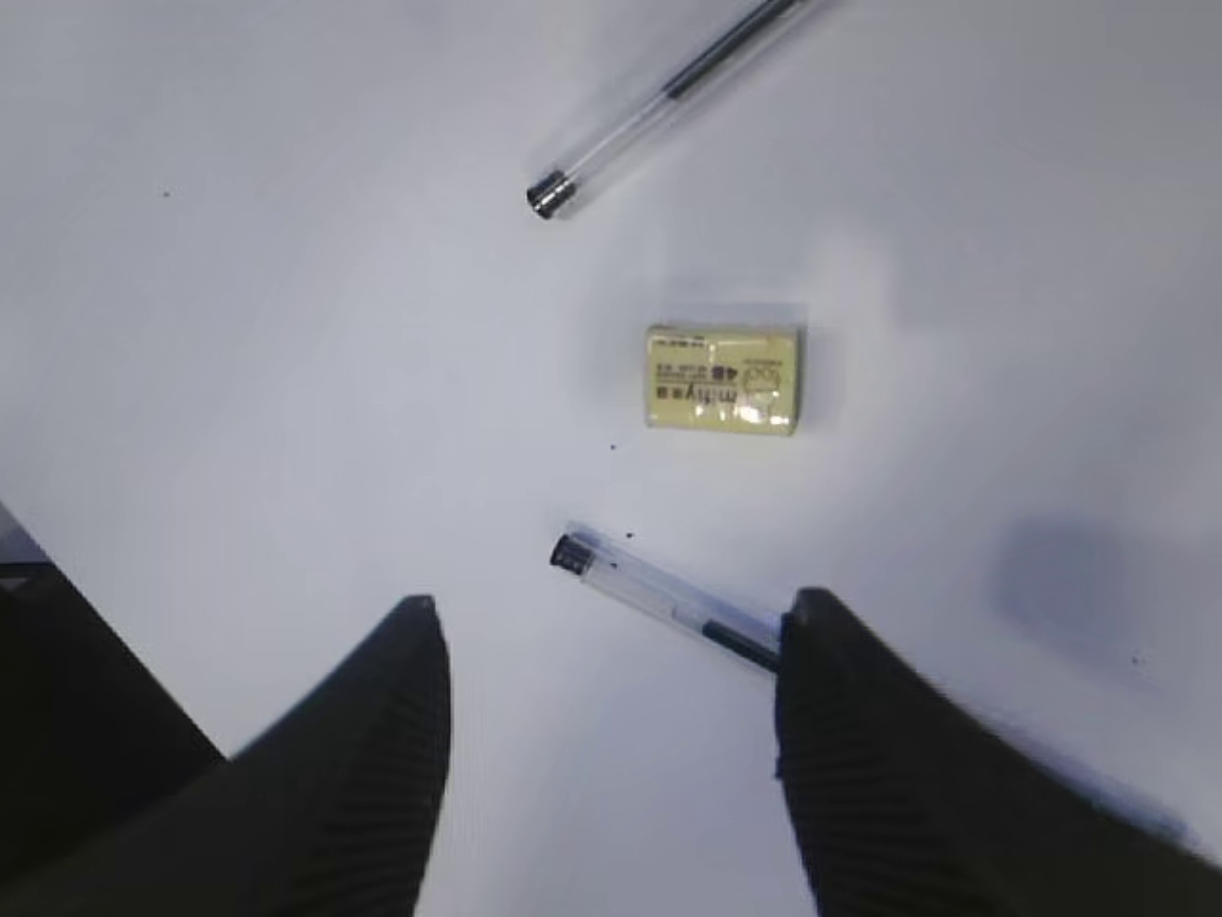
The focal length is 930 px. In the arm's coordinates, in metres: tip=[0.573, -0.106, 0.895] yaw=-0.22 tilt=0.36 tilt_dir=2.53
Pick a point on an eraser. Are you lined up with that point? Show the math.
Eraser: pixel (722, 377)
Where the gripper would land: (728, 433)
Error right in the picture ≈ -0.002 m
Error up in the picture ≈ 0.013 m
Picture right, in the arm's axes = (cos(yaw), sin(yaw)) = (cos(-0.22), sin(-0.22)) = (0.976, -0.218)
Picture up, in the arm's axes = (-sin(yaw), cos(yaw)) = (0.218, 0.976)
Move = error right × picture right + error up × picture up = -0.002 × (0.976, -0.218) + 0.013 × (0.218, 0.976) = (0.001, 0.013) m
New position = tip + move = (0.573, -0.106) + (0.001, 0.013) = (0.574, -0.093) m
Distance to move = √(0.001² + 0.013²) = 0.013 m
Lined up (within 0.02 m)? 0.013 < 0.02, so yes
